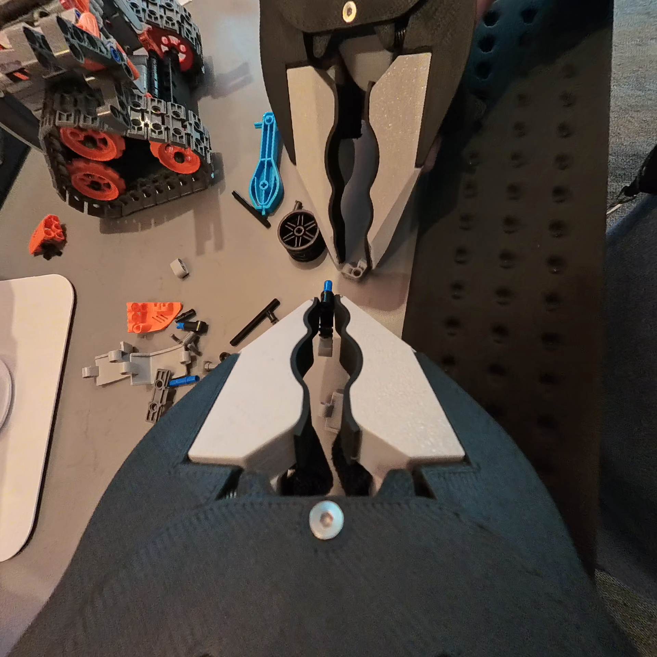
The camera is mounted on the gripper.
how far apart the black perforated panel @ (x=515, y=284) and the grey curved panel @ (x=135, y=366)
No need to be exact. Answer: 25 centimetres
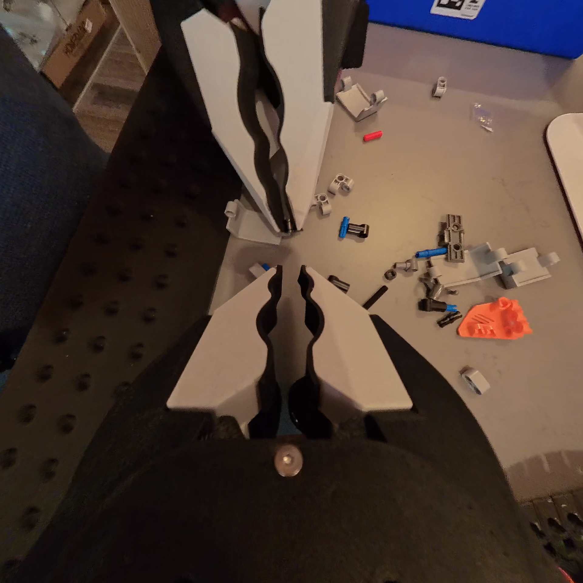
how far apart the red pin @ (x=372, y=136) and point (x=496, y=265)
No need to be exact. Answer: 14 centimetres
